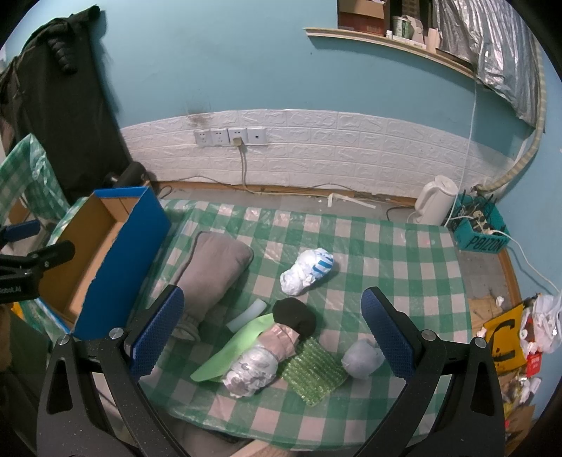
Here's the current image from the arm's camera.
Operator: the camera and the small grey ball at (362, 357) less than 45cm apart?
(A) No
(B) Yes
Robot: B
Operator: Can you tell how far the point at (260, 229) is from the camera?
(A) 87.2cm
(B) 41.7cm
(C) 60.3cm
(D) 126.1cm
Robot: B
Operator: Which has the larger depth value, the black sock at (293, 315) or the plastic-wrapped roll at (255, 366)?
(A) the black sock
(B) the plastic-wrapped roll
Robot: A
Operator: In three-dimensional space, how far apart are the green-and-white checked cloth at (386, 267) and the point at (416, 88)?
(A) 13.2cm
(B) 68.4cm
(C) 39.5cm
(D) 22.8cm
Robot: B
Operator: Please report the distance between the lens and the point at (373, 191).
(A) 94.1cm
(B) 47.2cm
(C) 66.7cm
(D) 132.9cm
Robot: A
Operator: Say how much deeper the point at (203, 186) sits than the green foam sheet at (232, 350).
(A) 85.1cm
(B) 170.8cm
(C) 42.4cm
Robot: A
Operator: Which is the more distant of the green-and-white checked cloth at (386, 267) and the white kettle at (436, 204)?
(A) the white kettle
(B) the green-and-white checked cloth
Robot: A
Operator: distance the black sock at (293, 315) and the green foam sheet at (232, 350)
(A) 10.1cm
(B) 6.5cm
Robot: A
